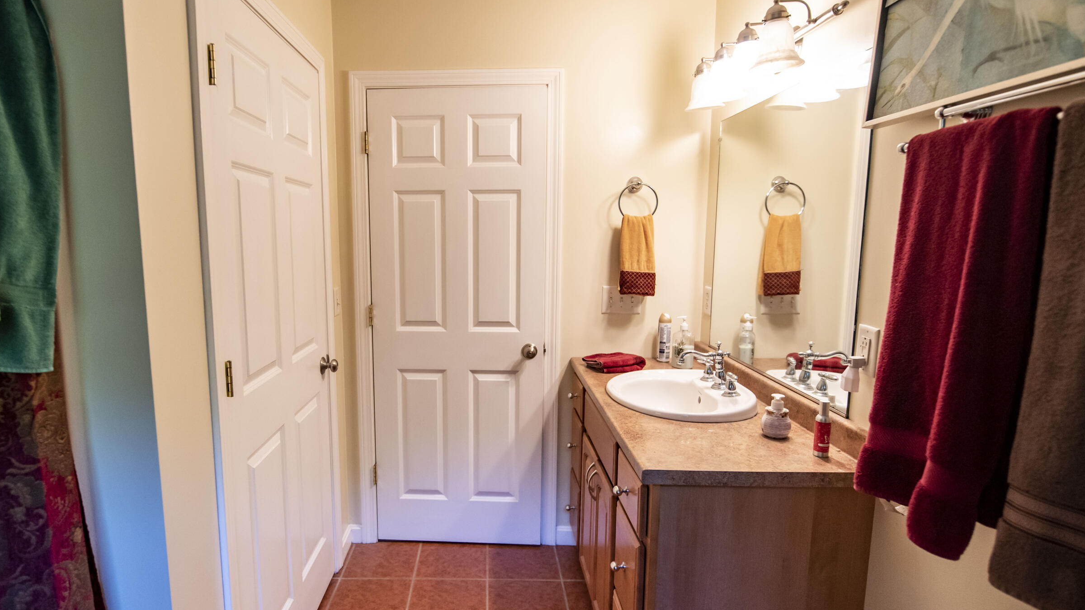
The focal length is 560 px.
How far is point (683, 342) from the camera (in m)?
2.286
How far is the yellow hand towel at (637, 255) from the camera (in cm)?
237.0
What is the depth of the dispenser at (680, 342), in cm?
232.0
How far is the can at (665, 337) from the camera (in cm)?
241.0
